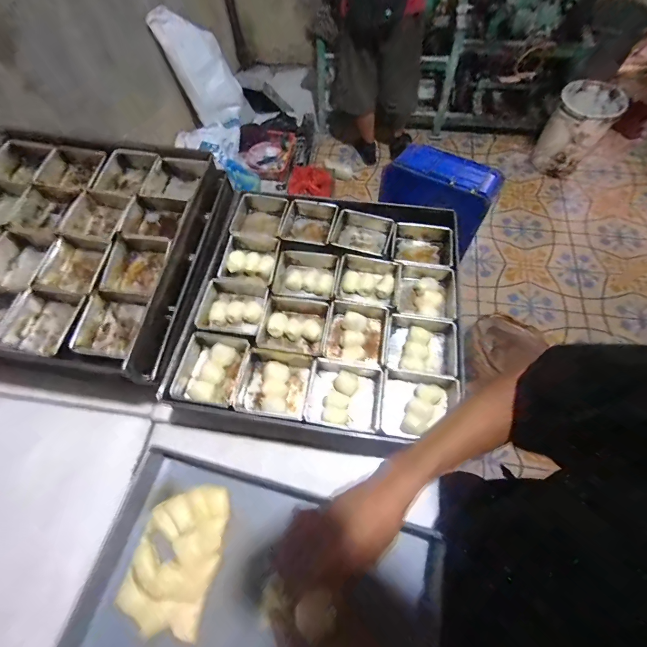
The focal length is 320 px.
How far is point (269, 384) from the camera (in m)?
0.493
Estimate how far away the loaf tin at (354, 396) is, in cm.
50.5
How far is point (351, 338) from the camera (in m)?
0.527
